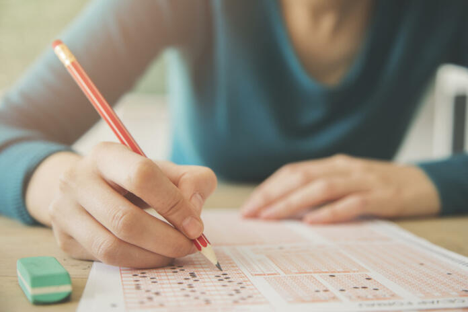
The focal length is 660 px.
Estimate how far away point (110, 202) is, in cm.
38.0
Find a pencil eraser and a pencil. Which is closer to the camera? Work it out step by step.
Pencil eraser: pixel (43, 279), depth ≈ 34.3 cm
Pencil: pixel (114, 122), depth ≈ 41.0 cm
Depths: 34.3 < 41.0
Answer: pencil eraser
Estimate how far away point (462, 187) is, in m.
0.61
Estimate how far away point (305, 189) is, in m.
0.56
